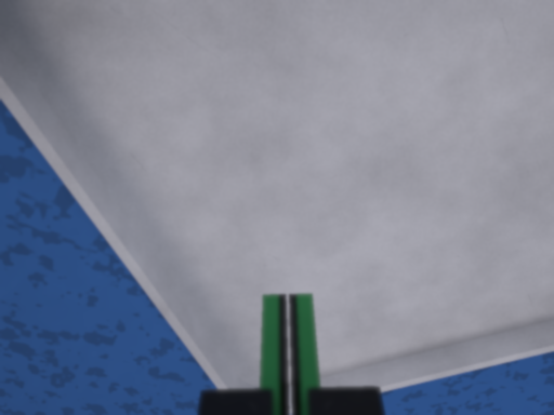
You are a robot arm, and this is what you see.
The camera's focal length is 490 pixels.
Of the pair the spot at pixel (390,372) and the spot at pixel (546,187), the one farther out is the spot at pixel (390,372).
Of the pair the tray at (310,169) and the spot at pixel (286,39), the one farther out is the tray at (310,169).
Of the pair the spot at pixel (508,41) and the spot at pixel (540,270), the one farther out is the spot at pixel (540,270).
Of the pair the spot at pixel (430,117) and the spot at pixel (77,15), the one farther out is the spot at pixel (430,117).
The segment joining the spot at pixel (286,39) and the spot at pixel (508,41) has a length of 8.4 cm.
